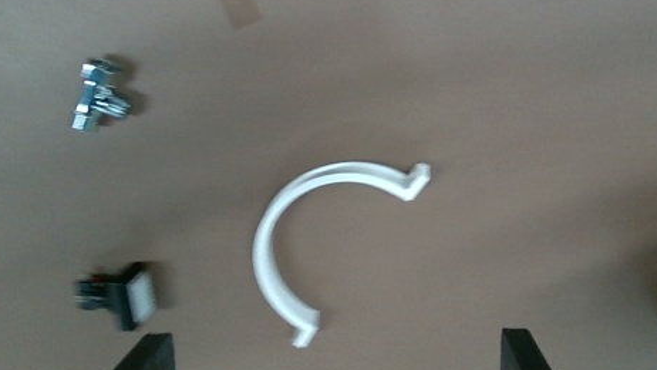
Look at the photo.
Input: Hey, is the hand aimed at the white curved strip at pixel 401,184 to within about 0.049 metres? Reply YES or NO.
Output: YES
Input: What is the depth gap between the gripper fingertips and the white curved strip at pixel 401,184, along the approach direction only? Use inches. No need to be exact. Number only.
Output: 11
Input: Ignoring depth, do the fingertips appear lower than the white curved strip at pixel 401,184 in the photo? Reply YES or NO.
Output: YES
